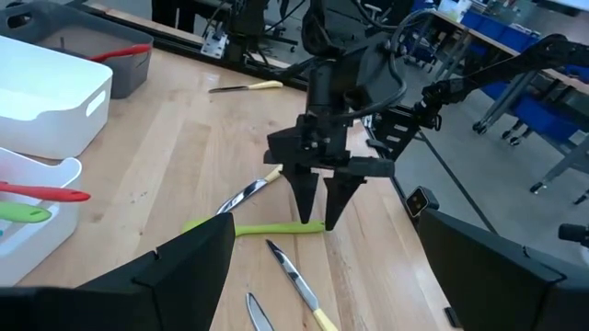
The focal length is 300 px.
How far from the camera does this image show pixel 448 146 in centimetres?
299.1

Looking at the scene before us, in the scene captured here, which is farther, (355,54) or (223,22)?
(223,22)

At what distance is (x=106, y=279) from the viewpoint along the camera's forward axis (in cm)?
6.1

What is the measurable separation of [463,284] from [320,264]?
0.316m

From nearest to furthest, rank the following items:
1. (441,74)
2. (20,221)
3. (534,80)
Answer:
(20,221), (534,80), (441,74)

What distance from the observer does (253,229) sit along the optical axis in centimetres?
38.7

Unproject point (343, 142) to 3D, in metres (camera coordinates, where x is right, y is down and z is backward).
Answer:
(0.056, -0.032, -0.358)

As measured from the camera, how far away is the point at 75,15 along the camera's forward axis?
1.857 feet

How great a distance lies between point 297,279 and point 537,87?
4125mm

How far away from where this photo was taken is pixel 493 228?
2.103 meters

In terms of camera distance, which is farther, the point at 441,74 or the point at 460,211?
the point at 441,74

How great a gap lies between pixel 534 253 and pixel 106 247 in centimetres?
35.5

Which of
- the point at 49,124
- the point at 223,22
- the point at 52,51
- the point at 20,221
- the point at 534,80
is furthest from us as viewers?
the point at 534,80

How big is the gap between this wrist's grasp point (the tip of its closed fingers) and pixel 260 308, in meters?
0.246

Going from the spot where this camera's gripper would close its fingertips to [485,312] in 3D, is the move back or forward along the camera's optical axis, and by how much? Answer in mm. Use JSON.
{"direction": "back", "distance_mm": 35}

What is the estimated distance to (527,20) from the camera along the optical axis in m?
3.991

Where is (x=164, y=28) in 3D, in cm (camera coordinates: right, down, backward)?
(-35.7, -38.0, -79.8)

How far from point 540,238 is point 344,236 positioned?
8.341 feet

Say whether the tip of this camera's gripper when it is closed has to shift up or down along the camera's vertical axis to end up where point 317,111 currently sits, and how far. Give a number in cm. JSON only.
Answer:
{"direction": "up", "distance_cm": 8.6}

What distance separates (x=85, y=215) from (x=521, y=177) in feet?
12.118

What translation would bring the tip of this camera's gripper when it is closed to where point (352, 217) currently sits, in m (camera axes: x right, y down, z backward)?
(0.078, 0.059, -0.366)

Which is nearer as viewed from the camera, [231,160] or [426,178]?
[231,160]

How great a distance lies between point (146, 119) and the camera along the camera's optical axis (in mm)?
492

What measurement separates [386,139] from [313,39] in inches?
24.90

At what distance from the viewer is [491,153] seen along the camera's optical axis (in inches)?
128.82

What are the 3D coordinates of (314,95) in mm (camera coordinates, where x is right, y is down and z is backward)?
(21, -88, -358)

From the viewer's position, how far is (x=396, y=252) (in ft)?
1.470
